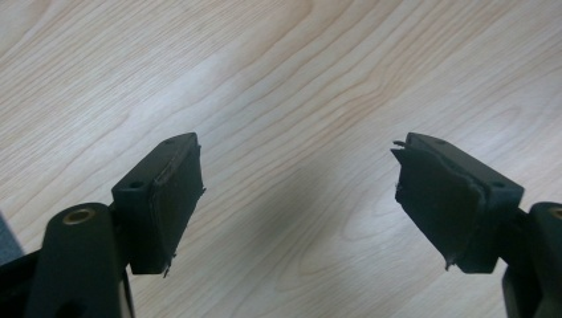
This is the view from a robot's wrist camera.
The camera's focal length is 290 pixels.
Is pixel (x=296, y=81) more in the foreground than pixel (x=129, y=183)?
a: No
b: Yes
a
closer one? pixel (x=512, y=251) / pixel (x=347, y=162)
a: pixel (x=512, y=251)
b: pixel (x=347, y=162)
a
Let me know the depth of pixel (x=334, y=265).
a: 15.5 cm
b: 31.5 cm
a
What's the distance to pixel (x=444, y=130) from the camera position?
a: 16.3 cm
b: 26.0 cm
a
Give me the depth of pixel (x=127, y=36).
a: 28.2 cm
b: 17.5 cm
b
Give me the direct distance from pixel (x=512, y=251) to pixel (x=444, y=130).
a: 11.1 cm
b: 5.8 cm
a
